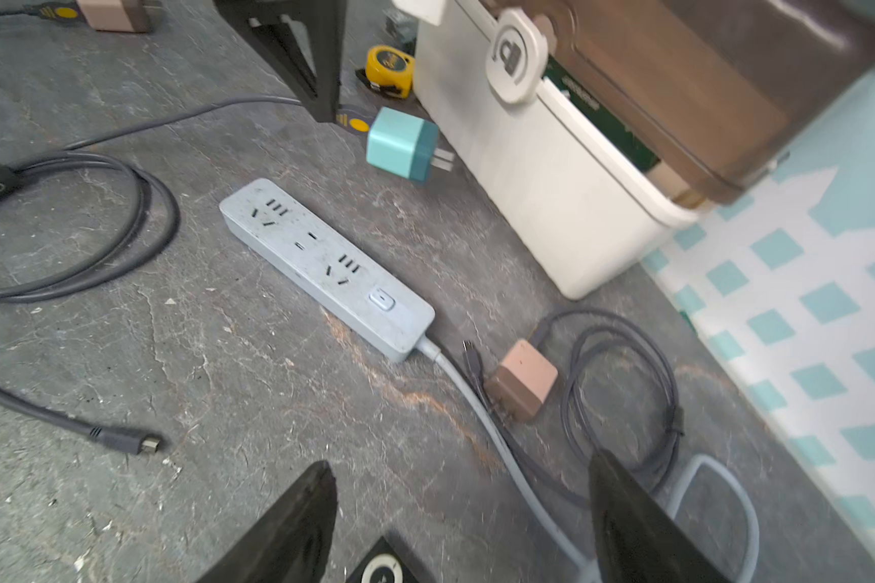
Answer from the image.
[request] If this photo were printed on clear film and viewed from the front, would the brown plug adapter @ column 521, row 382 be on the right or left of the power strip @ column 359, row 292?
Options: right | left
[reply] right
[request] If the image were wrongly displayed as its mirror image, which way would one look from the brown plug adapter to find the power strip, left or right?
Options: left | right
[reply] right
